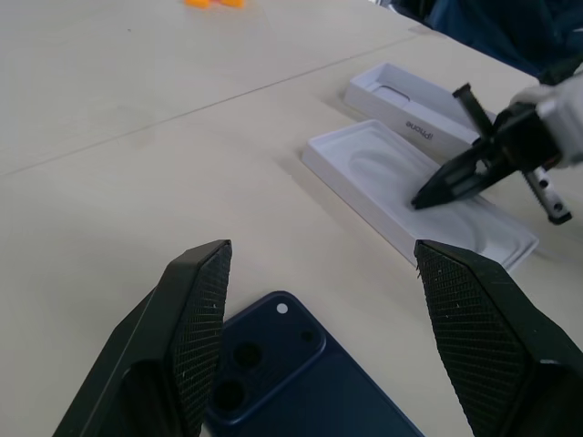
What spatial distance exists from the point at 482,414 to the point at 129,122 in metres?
0.311

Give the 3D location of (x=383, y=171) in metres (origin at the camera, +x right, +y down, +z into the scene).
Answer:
(0.081, -0.043, 0.313)

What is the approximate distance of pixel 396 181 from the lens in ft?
1.010

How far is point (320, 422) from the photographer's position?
16.8 cm

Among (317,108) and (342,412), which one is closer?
(342,412)

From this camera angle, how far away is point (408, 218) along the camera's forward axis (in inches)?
10.98

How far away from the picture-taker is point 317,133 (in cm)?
33.9

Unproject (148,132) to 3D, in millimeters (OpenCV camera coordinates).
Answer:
(-118, -73, 294)

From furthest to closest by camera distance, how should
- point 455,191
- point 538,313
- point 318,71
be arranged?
point 318,71
point 455,191
point 538,313

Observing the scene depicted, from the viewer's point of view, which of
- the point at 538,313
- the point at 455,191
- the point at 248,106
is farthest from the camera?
the point at 248,106

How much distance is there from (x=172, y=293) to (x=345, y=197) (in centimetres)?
22.2

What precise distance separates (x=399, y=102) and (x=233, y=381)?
354 millimetres

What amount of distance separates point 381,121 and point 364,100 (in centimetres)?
2.8

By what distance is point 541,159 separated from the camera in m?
0.243

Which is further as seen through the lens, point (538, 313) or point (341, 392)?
point (341, 392)

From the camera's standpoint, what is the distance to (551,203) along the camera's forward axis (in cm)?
25.4

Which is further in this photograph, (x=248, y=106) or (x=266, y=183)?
(x=248, y=106)

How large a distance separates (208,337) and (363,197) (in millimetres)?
206

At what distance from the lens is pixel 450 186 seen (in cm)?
27.2

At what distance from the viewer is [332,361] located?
0.188 meters

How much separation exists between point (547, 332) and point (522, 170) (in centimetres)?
23.0

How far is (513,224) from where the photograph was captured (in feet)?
0.971

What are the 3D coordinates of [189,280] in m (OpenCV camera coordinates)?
(-0.021, 0.012, 0.074)
